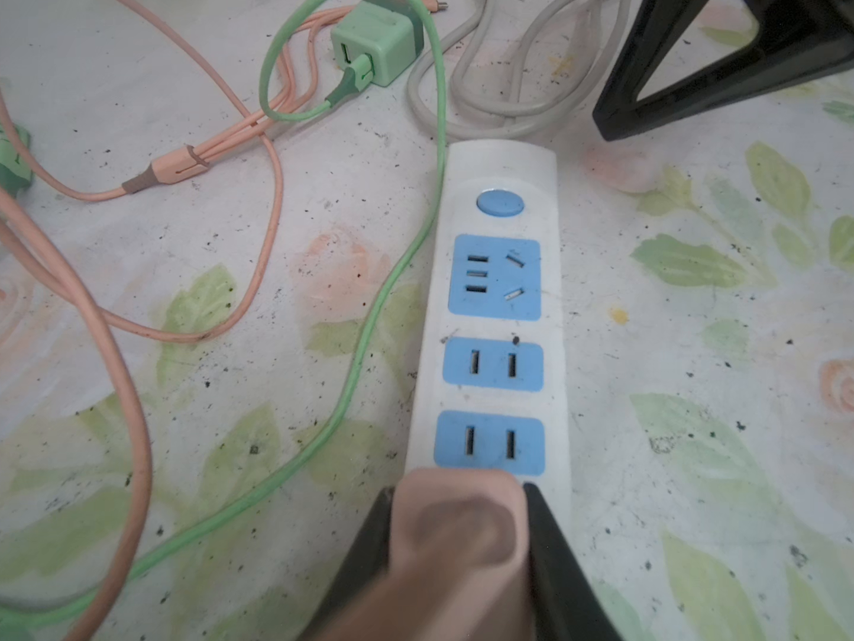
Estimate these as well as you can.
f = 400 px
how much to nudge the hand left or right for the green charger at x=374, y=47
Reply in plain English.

From here, 1.8 inches to the left.

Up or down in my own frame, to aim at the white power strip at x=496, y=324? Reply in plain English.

Up.

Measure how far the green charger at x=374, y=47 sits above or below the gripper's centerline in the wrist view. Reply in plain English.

3.9 inches up in the wrist view.

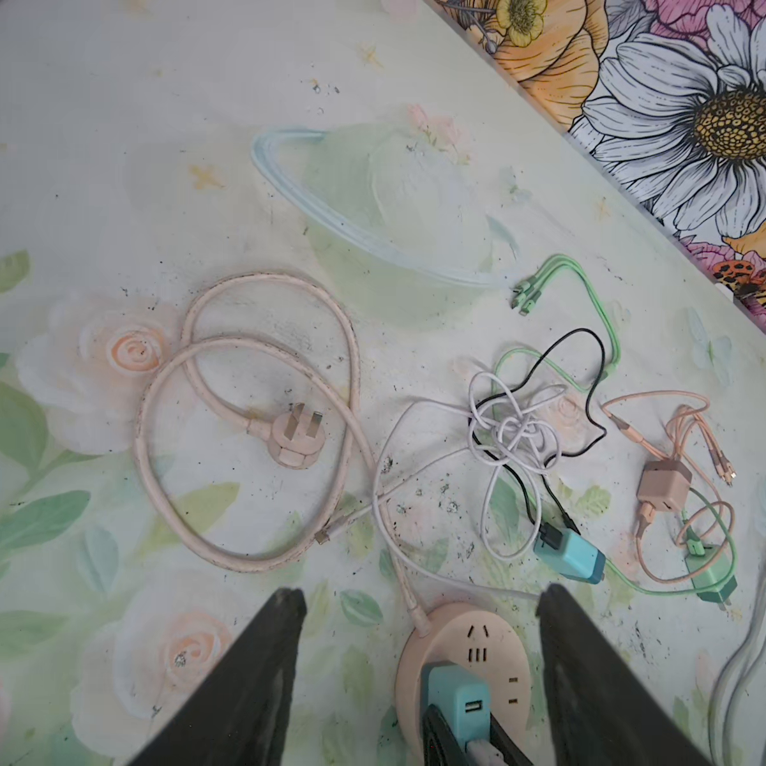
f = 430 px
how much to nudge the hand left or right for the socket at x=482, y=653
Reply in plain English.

From here, 1.8 inches to the right.

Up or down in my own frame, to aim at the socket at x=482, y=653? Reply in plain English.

Down.

